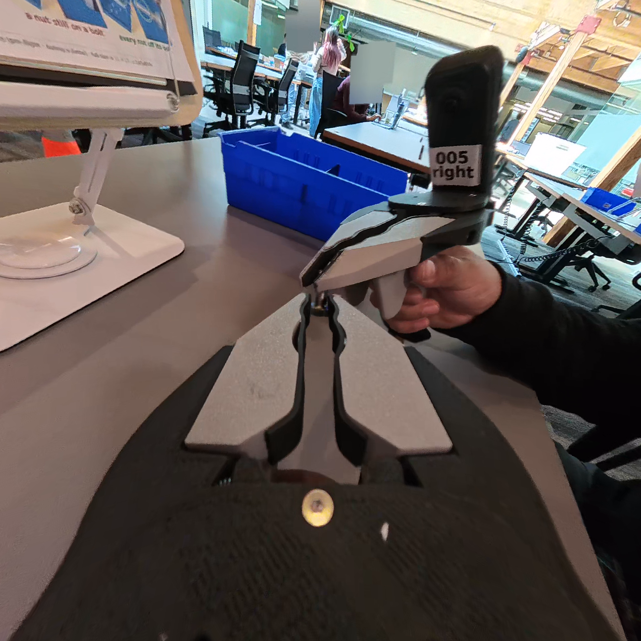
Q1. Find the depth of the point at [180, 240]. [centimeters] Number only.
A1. 34.3

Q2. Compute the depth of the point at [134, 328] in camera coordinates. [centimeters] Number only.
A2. 23.6

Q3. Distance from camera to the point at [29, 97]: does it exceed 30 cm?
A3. No

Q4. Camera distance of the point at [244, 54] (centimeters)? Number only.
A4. 280.7

